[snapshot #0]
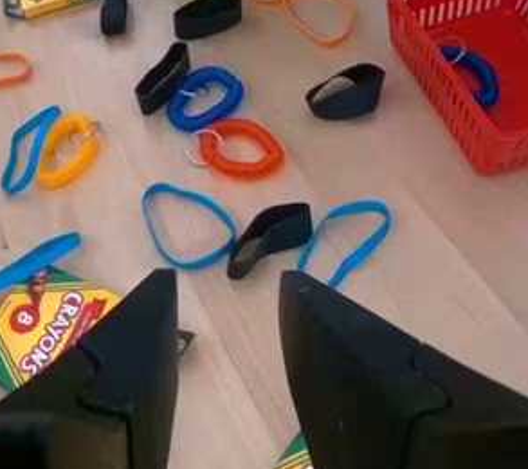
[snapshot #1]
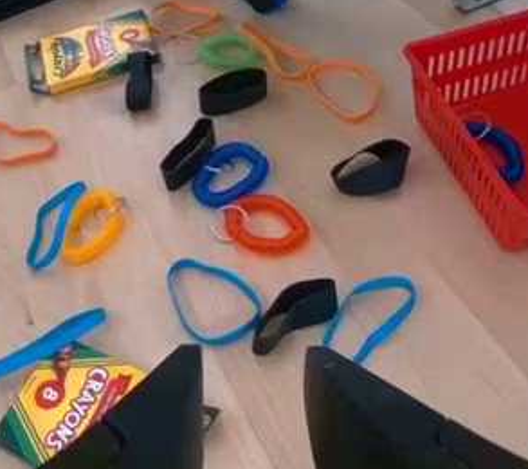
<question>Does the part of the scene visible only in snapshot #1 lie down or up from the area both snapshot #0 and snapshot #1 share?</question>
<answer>Up.</answer>
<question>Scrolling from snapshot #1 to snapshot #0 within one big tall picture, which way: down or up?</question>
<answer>Down.</answer>
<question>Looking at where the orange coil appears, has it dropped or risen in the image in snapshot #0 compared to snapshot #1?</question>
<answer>Risen.</answer>
